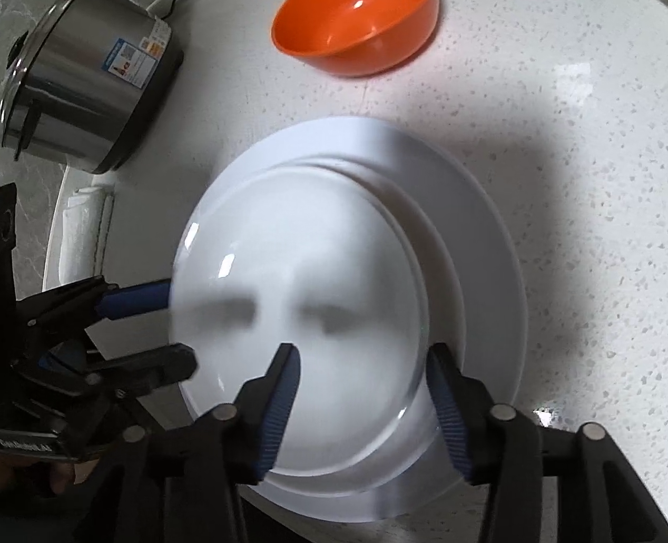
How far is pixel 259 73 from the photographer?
0.242 m

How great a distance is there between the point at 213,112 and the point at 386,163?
8.09 inches

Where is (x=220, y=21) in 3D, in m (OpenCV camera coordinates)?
(-0.153, -0.317, 0.307)

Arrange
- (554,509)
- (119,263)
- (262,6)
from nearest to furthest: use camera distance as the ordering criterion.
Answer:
(554,509) → (262,6) → (119,263)

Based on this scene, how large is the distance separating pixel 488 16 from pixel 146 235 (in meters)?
0.358

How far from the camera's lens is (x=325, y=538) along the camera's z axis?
0.168 meters

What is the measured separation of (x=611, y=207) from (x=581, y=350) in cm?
7.0

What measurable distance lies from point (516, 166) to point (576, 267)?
58 mm

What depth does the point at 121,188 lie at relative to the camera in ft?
1.183

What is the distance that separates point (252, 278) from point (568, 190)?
0.555 ft

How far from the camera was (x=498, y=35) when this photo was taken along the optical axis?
0.469 ft

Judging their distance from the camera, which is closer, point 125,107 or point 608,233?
point 608,233

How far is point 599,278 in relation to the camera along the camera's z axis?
114mm

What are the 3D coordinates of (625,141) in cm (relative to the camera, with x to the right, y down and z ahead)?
(14.6, -6.7, 10.5)

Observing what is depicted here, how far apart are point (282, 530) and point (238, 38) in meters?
0.453

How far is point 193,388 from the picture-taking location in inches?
6.79

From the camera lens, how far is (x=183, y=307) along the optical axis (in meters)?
0.177

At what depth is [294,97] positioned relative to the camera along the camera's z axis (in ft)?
0.707

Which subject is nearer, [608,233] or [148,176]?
[608,233]

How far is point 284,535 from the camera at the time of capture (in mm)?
181

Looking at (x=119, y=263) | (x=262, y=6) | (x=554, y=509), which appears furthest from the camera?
(x=119, y=263)

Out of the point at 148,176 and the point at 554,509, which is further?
the point at 148,176

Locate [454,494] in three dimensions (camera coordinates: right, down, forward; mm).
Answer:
(62, 120, 135)
